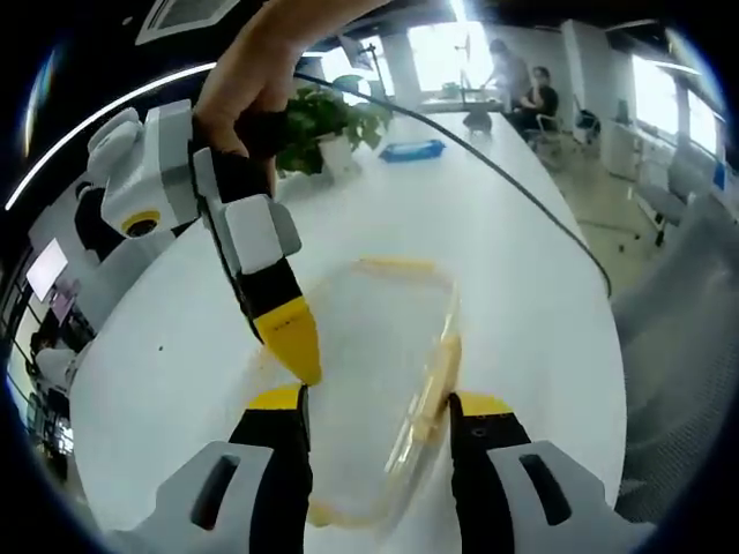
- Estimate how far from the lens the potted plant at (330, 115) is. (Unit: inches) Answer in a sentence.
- The image puts the potted plant at (330, 115) at a depth of 18.9 inches.
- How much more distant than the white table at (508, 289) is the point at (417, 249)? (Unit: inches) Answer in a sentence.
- The camera's distance to the point at (417, 249) is greater than its distance to the white table at (508, 289) by 3.2 inches.
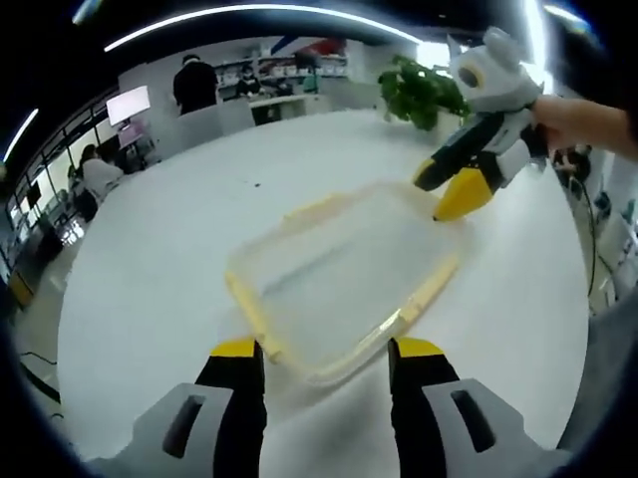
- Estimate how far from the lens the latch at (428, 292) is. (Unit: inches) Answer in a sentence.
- The image puts the latch at (428, 292) at a depth of 6.6 inches.
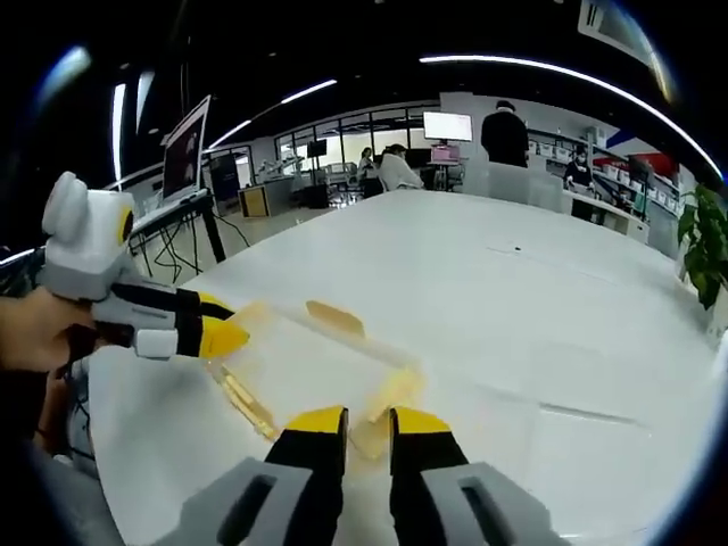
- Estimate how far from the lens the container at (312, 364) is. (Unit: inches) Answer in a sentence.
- The image puts the container at (312, 364) at a depth of 7.1 inches.
